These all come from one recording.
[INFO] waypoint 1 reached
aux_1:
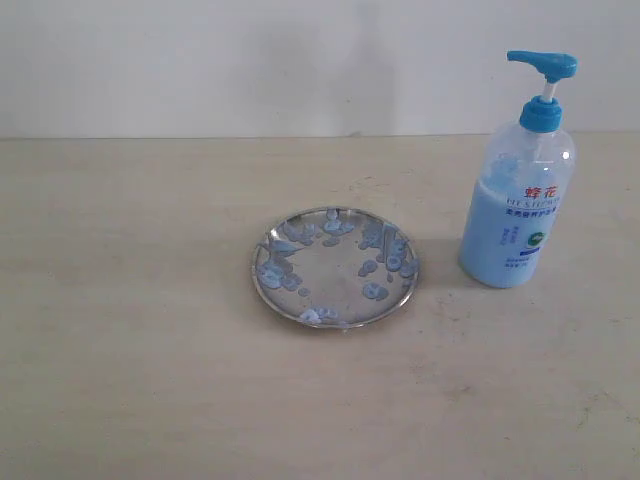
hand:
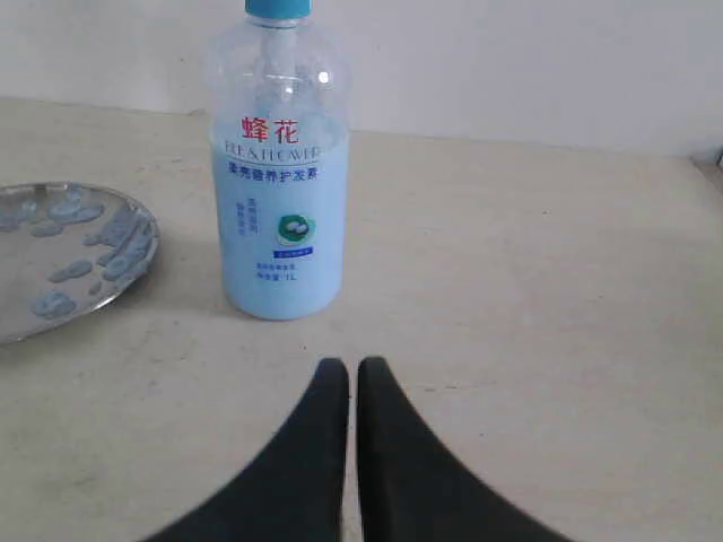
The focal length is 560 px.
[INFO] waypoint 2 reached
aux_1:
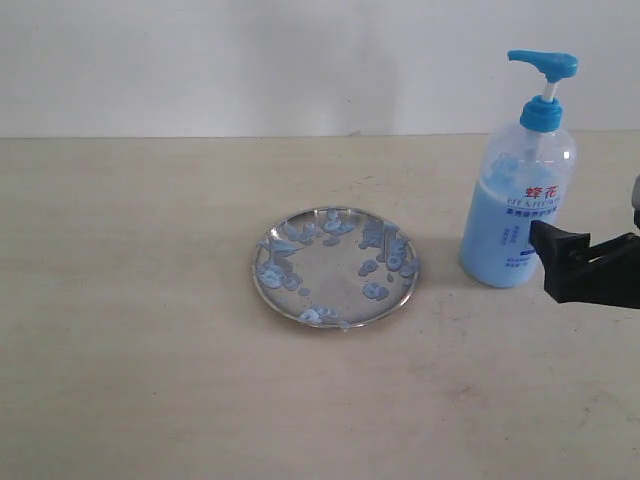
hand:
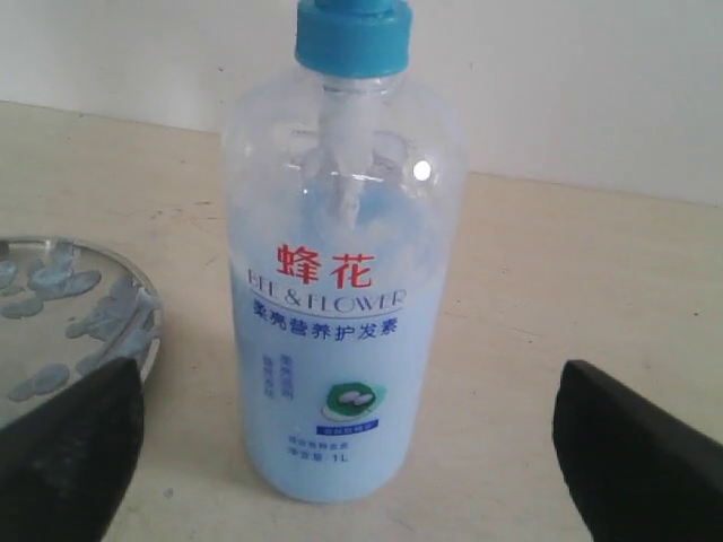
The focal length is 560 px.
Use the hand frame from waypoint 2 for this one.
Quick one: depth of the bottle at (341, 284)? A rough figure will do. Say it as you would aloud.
seven inches

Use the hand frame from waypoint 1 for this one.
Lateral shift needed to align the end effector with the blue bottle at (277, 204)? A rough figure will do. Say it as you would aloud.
left two inches

